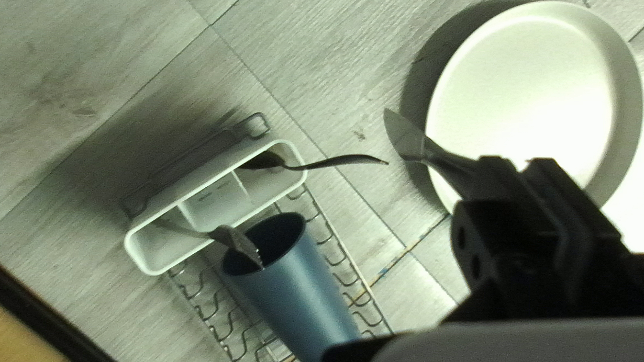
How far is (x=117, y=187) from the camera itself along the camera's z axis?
1.765ft

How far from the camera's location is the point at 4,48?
0.493m

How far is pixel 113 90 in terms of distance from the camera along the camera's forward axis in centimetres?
52.0

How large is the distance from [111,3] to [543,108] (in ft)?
1.459

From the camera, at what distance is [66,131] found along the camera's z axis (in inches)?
20.39

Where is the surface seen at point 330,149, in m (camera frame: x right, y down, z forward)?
(0.008, -0.031, 0.576)

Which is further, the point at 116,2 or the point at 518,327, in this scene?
the point at 116,2

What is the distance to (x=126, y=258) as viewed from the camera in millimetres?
553

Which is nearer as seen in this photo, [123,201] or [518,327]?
[518,327]

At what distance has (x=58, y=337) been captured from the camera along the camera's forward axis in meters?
0.551

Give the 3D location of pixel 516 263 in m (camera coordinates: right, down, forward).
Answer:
(0.040, 0.017, 0.117)

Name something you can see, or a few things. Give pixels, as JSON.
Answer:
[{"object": "knife", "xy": [412, 140]}]

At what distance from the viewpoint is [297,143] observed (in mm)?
568

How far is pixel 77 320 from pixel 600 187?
577 millimetres

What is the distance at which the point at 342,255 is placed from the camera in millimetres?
603

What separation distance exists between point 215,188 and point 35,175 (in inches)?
6.87

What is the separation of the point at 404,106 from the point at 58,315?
40.9cm

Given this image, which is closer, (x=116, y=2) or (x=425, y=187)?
(x=116, y=2)
